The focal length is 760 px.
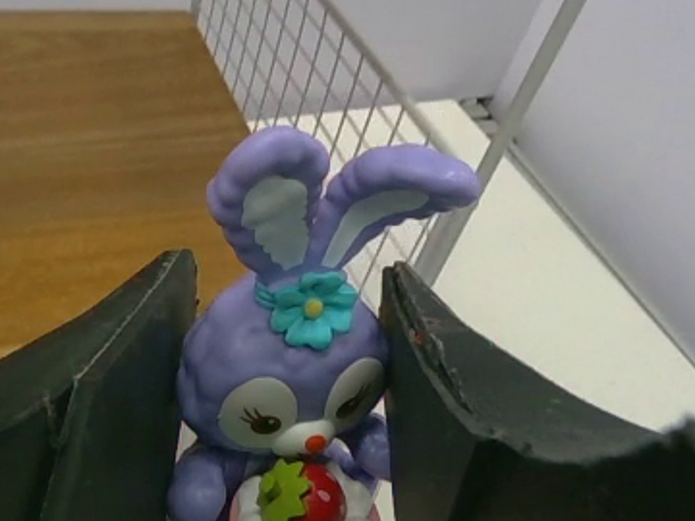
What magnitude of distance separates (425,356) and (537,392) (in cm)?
1.7

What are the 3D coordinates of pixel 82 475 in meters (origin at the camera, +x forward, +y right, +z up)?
(0.076, -0.026, -0.021)

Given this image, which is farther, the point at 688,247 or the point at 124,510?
the point at 688,247

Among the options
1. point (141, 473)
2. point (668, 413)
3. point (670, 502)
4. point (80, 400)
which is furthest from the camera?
point (668, 413)

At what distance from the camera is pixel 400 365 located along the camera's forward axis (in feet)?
0.317

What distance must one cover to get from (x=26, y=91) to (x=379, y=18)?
1.561 ft

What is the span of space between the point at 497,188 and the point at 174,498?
0.650m

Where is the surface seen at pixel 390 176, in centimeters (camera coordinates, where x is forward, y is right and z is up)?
(10.2, 0.6, 1.1)

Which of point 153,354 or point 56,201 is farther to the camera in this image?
point 56,201

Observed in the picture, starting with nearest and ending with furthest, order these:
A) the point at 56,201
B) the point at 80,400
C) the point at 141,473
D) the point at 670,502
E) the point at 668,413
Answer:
the point at 670,502
the point at 80,400
the point at 141,473
the point at 56,201
the point at 668,413

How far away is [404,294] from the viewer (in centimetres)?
12.1

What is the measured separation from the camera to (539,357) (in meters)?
0.605

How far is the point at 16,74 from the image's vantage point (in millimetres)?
273

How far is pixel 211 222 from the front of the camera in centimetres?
24.9

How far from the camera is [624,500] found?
0.039 meters

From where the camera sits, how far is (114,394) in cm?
8.9

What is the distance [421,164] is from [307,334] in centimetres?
3.1

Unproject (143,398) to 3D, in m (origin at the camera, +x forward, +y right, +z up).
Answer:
(0.102, -0.027, -0.018)

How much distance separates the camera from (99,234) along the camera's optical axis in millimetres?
233

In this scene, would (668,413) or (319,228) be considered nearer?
(319,228)

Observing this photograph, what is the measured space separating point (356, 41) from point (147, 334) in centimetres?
14.0

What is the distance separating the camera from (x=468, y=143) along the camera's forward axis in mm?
776

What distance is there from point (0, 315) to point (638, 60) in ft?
2.119
